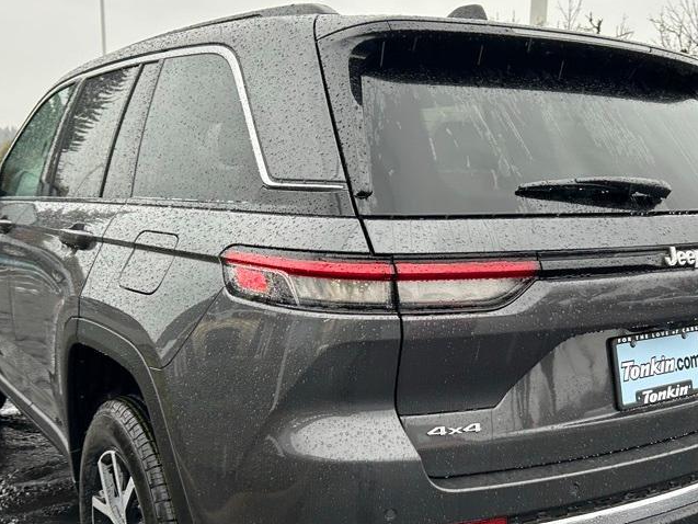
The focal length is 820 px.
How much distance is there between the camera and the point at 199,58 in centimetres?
249

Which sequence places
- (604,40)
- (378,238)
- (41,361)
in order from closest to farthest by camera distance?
(378,238)
(604,40)
(41,361)

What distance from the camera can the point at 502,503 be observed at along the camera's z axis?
1847 millimetres

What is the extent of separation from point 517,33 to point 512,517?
4.09ft

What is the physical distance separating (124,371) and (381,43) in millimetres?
1231

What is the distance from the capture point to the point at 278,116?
2.06 m

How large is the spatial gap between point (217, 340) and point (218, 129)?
0.65 meters

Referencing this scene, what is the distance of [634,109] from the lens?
8.13 feet

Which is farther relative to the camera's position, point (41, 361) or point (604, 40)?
point (41, 361)

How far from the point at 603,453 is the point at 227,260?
3.44 feet

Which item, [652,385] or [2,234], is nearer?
[652,385]

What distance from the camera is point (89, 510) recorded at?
2690 millimetres

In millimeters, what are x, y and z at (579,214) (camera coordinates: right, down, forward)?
(577, -119, 2042)

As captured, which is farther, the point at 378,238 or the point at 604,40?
the point at 604,40

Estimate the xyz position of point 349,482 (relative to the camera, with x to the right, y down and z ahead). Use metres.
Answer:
(0.00, 0.47, 1.74)

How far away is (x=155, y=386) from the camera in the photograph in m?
2.13

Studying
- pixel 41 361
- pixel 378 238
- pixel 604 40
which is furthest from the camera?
pixel 41 361

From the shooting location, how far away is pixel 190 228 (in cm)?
217

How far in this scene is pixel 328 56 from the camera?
203 centimetres

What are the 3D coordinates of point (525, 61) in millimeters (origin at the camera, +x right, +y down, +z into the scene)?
(482, -544, 2257)

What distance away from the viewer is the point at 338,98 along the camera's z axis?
6.49ft

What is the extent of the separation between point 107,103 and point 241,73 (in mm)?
1041

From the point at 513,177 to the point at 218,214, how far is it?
752 millimetres
